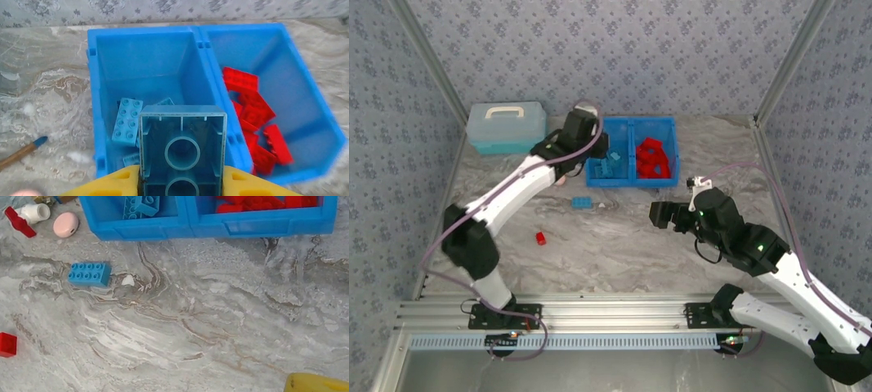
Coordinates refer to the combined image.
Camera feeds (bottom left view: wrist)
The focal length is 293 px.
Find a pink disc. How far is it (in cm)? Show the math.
Position in the image: (66, 224)
Edges: (56, 235), (76, 214)
Size in pixels = sqrt((76 - 56)^2 + (235 - 214)^2) = 29 px
Real size ≈ 5.1 cm
Depth = focal length * real size / size in pixels = 293 * 5.1 / 29 = 51.5 cm
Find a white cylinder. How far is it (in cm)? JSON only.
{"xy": [36, 213], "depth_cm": 54.5}
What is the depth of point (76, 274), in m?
0.456
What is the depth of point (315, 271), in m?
0.328
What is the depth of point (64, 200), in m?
0.566
